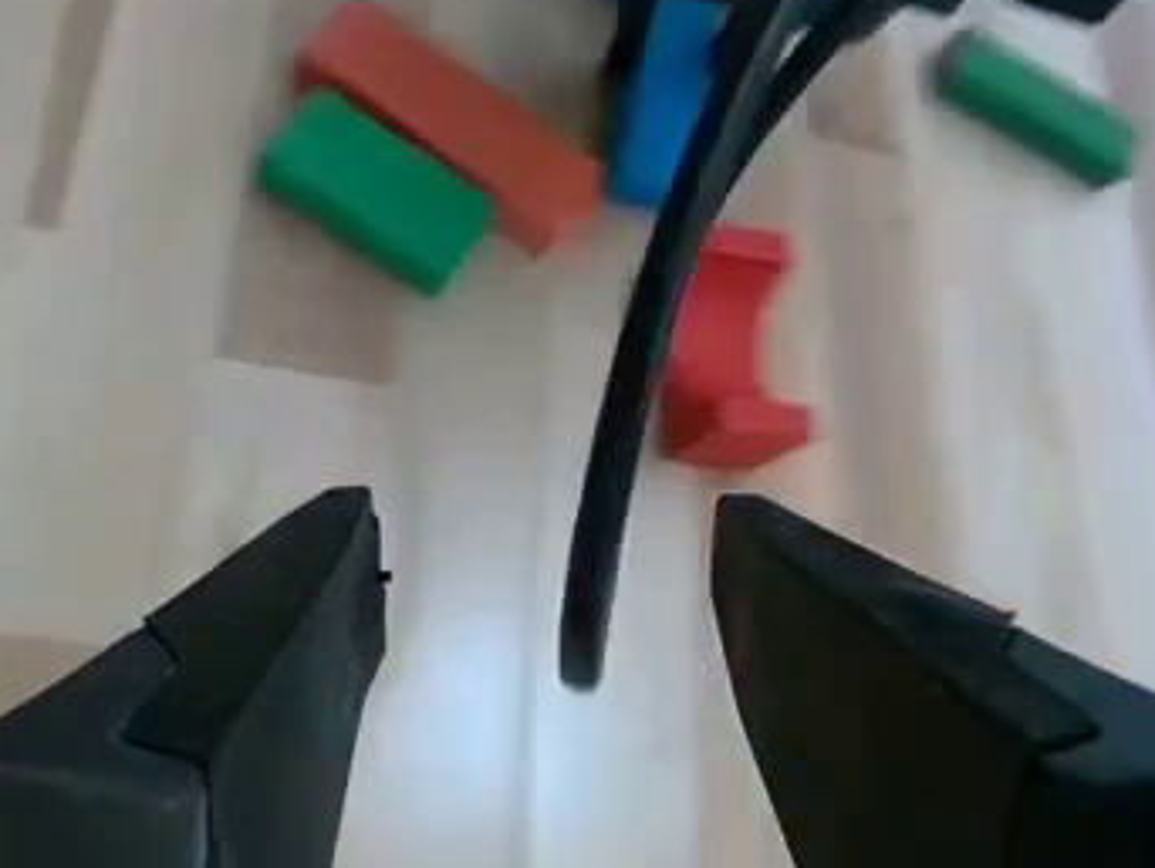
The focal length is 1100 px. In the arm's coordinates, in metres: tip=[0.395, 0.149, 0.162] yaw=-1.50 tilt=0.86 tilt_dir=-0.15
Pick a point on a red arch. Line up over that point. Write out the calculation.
Red arch: at (731, 342)
Going straight down, the gripper lands at: (318, 735)
Offset right in the picture ~ 0.107 m
Offset up in the picture ~ 0.106 m
Picture right, in the arm's axes = (cos(yaw), sin(yaw)) = (cos(-1.50), sin(-1.50)) = (0.071, -0.997)
Picture up, in the arm's axes = (-sin(yaw), cos(yaw)) = (0.997, 0.071)
Move = offset right * picture right + offset up * picture up = 0.107 * (0.071, -0.997) + 0.106 * (0.997, 0.071) = (0.113, -0.099) m
New position = tip + move = (0.395, 0.149) + (0.113, -0.099) = (0.508, 0.050) m
Distance to move = sqrt(0.113**2 + (-0.099)**2) = 0.150 m
Lined up to begin with (within 0.02 m)? 0.150 >= 0.02, so no
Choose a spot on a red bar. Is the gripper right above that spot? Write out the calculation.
Red bar: at (447, 113)
Going straight down, the gripper lands at: (318, 735)
Offset right in the picture ~ 0.024 m
Offset up in the picture ~ 0.164 m
Picture right, in the arm's axes = (cos(yaw), sin(yaw)) = (cos(-1.50), sin(-1.50)) = (0.071, -0.997)
Picture up, in the arm's axes = (-sin(yaw), cos(yaw)) = (0.997, 0.071)
Move = offset right * picture right + offset up * picture up = 0.024 * (0.071, -0.997) + 0.164 * (0.997, 0.071) = (0.165, -0.012) m
New position = tip + move = (0.395, 0.149) + (0.165, -0.012) = (0.560, 0.137) m
Distance to move = sqrt(0.165**2 + (-0.012)**2) = 0.165 m
Lined up (within 0.02 m)? 0.165 >= 0.02, so no
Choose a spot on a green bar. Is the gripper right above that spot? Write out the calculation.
Green bar: at (369, 190)
Going straight down, the gripper lands at: (318, 735)
Offset right in the picture ~ 0.003 m
Offset up in the picture ~ 0.135 m
Picture right, in the arm's axes = (cos(yaw), sin(yaw)) = (cos(-1.50), sin(-1.50)) = (0.071, -0.997)
Picture up, in the arm's axes = (-sin(yaw), cos(yaw)) = (0.997, 0.071)
Move = offset right * picture right + offset up * picture up = 0.003 * (0.071, -0.997) + 0.135 * (0.997, 0.071) = (0.135, 0.007) m
New position = tip + move = (0.395, 0.149) + (0.135, 0.007) = (0.530, 0.156) m
Distance to move = sqrt(0.135**2 + 0.007**2) = 0.135 m
Lined up (within 0.02 m)? 0.135 >= 0.02, so no
